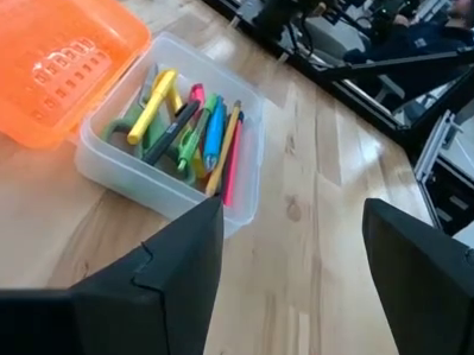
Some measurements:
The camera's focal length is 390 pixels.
### Quick one: is the box at (107,165) leftward of the tool tip?
Options: No | Yes
Yes

### Estimate the gripper-frame move that brings the fingertips to the lid.
Options: 212 millimetres to the left, 44 millimetres down, 215 millimetres forward | 212 millimetres to the left, 44 millimetres up, 215 millimetres forward | 212 millimetres to the right, 44 millimetres down, 215 millimetres forward | 212 millimetres to the right, 44 millimetres up, 215 millimetres forward
212 millimetres to the left, 44 millimetres up, 215 millimetres forward

### Operator check: the black pen left or right of TCP?
Options: left | right
left

### Determine the axial distance between the fingertips and the black pen.
Options: 109 millimetres | 170 millimetres
170 millimetres

